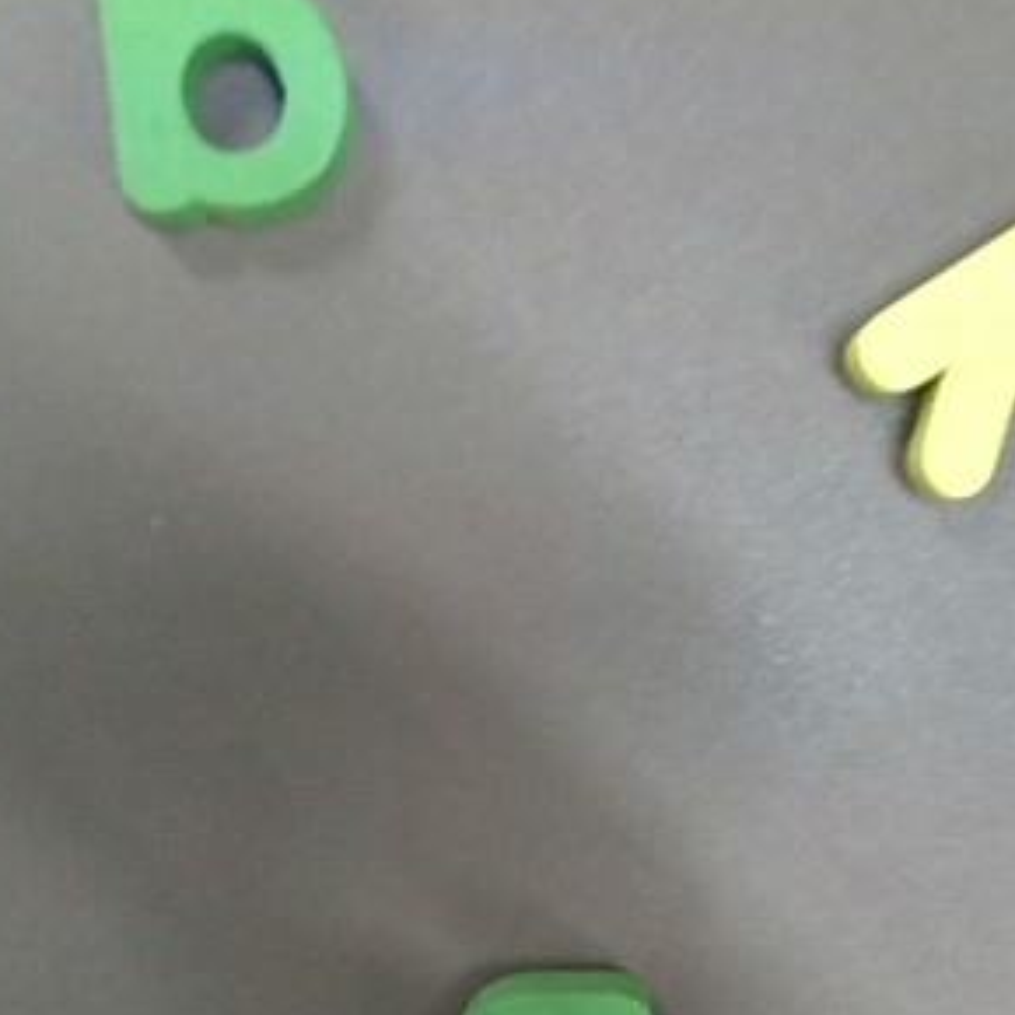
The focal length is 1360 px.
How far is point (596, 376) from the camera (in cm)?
14.9
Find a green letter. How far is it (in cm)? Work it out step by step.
Pixel: (173, 19)
Endpoints: (108, 60), (330, 36)
Span in the image = √((330 − 108)² + (60 − 36)²) = 223 px
Physical span ≈ 2.3 cm
Distance = focal length × physical span / span in the image = 1360 × 2.3 / 223 = 14.0 cm
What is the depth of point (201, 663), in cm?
14.9
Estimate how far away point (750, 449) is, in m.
0.151
